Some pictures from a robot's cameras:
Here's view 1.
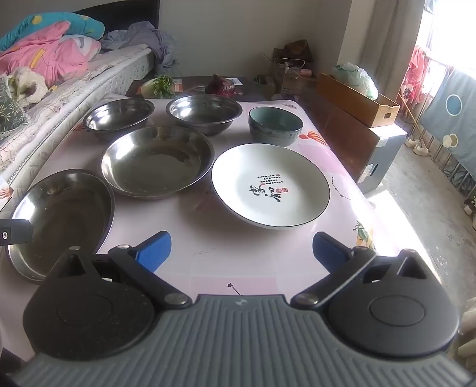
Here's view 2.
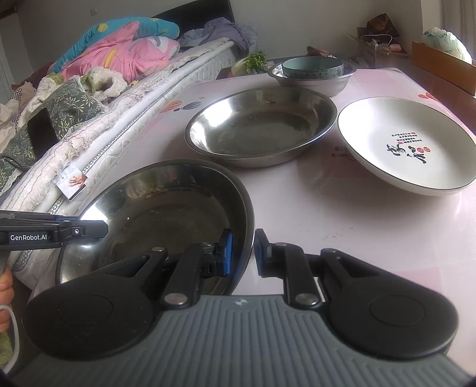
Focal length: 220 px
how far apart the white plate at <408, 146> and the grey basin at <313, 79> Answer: 187 mm
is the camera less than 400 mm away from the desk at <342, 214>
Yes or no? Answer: yes
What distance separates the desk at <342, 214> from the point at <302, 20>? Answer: 1924 mm
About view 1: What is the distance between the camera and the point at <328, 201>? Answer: 309 mm
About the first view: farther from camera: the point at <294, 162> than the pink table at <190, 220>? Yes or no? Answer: yes
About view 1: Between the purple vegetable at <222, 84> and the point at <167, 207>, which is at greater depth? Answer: the purple vegetable at <222, 84>
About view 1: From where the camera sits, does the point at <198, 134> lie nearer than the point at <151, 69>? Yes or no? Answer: yes
